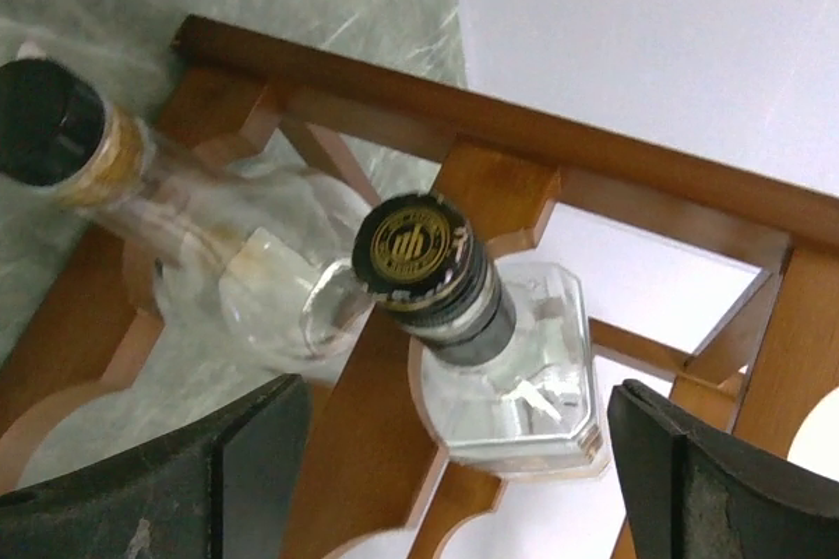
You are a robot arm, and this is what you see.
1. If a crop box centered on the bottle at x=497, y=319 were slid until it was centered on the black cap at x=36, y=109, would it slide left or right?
left
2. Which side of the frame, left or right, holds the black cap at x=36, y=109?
left
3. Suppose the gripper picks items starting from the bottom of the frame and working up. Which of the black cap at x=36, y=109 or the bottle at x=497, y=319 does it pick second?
the black cap
